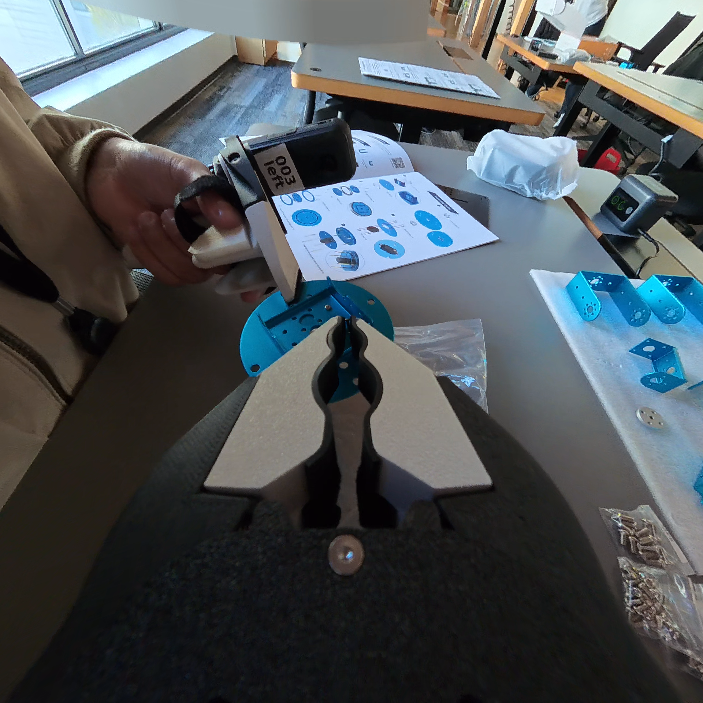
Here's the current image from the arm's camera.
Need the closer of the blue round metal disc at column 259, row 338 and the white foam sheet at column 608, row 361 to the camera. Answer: the blue round metal disc
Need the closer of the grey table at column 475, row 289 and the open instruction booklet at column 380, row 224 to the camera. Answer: the grey table
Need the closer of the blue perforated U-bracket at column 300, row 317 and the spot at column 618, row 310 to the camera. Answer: the blue perforated U-bracket at column 300, row 317
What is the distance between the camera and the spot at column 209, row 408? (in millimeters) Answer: 226 millimeters
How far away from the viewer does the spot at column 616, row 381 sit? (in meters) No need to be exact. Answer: 0.28 meters
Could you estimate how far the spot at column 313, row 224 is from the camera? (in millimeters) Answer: 389 millimeters
